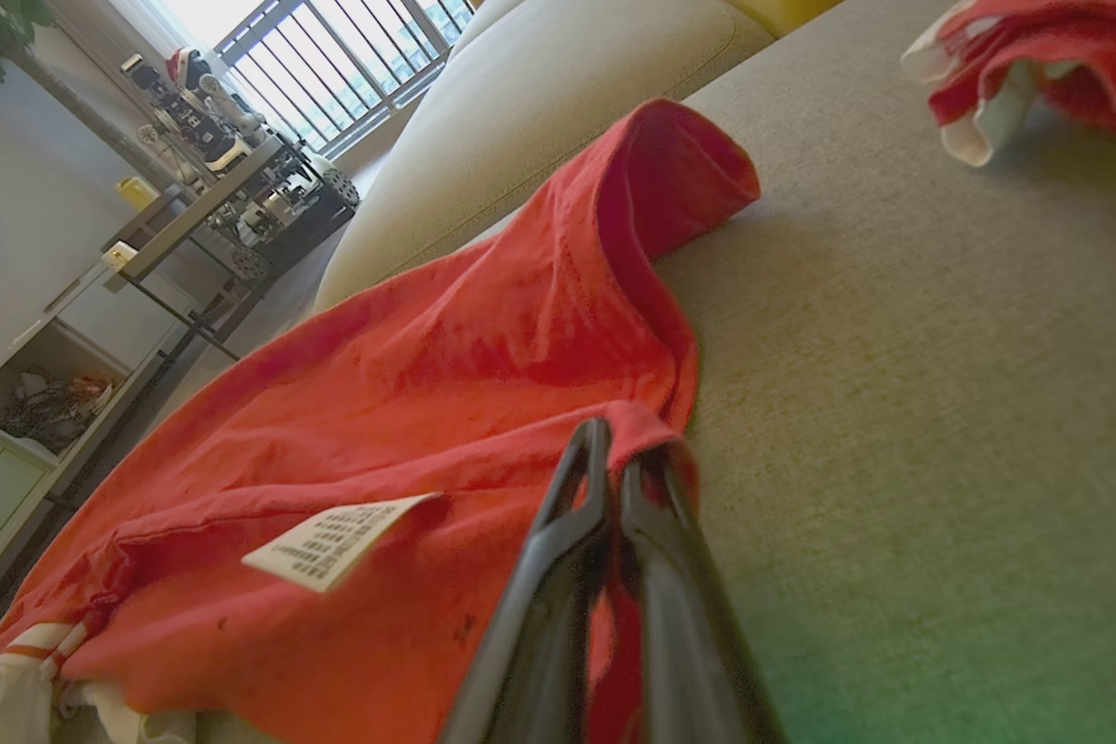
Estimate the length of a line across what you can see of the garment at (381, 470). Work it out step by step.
Actual size ≈ 22.3 cm
Endpoints: (191, 709), (673, 103)
Size in the image = √((673 − 191)² + (709 − 103)²) = 774 px
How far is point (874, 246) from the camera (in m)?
0.150
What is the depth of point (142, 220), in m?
2.524
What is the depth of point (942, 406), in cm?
11.5
